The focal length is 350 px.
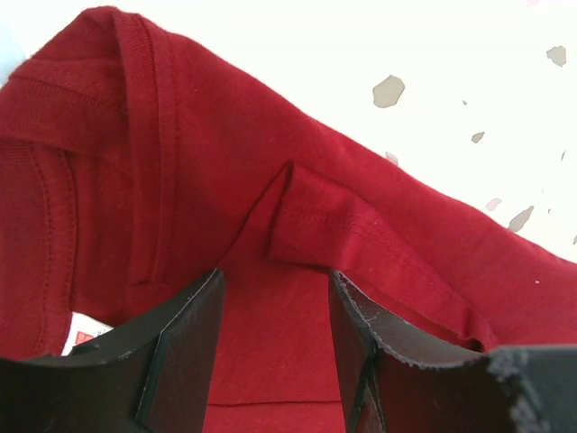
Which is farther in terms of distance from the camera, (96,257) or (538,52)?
(538,52)

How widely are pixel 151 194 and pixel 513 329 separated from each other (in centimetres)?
26.9

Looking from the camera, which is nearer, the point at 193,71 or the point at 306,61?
the point at 193,71

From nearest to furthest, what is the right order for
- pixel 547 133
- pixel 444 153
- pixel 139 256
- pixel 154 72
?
1. pixel 154 72
2. pixel 139 256
3. pixel 444 153
4. pixel 547 133

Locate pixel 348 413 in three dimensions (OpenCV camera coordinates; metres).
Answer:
(0.015, 0.055, 0.099)

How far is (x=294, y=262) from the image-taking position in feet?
0.53

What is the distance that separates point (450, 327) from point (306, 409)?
9.9 cm

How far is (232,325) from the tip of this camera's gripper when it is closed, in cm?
3.7

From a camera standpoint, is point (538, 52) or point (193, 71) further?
point (538, 52)

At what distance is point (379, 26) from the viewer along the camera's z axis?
0.508 feet

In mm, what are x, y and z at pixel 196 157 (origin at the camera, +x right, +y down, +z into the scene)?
(-36, -23, 128)

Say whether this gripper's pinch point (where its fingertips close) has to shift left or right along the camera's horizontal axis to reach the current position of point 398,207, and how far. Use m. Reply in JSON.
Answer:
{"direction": "right", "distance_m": 0.060}

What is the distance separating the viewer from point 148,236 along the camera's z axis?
0.14 m

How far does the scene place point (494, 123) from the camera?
198mm

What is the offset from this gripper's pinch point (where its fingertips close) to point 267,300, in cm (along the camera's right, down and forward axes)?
(-0.5, 1.4, 1.9)

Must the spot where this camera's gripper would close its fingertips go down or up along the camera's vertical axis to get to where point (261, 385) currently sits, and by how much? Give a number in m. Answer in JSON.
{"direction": "down", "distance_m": 0.064}

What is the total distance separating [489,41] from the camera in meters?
0.18

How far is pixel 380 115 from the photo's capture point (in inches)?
6.65

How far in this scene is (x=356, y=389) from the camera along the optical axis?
0.09m

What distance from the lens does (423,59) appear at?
0.17 m

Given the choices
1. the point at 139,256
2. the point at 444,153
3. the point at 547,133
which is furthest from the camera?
the point at 547,133

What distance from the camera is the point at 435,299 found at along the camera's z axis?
205 millimetres

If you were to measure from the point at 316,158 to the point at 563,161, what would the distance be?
186 mm

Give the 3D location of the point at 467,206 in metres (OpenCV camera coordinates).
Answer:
(0.099, -0.008, 0.199)

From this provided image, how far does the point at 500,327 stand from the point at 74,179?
0.28 meters

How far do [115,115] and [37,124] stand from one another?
0.02 m
